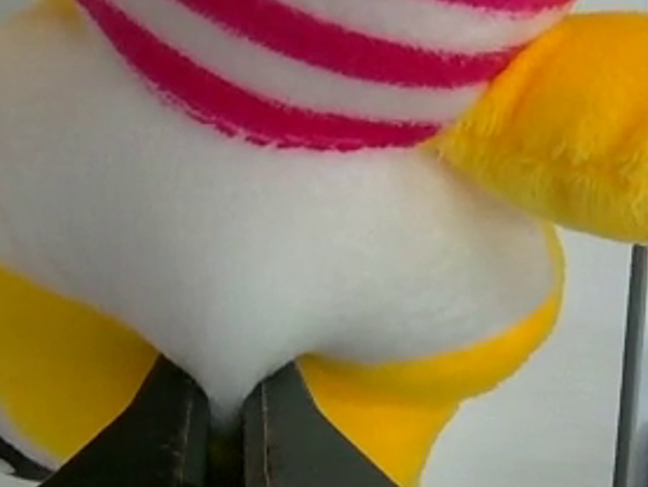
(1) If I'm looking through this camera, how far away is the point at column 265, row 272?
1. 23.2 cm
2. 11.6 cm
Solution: 2.
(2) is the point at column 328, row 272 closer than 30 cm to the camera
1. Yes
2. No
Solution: 1.
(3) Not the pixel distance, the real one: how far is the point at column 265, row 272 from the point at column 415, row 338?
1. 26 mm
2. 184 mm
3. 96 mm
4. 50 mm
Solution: 1.
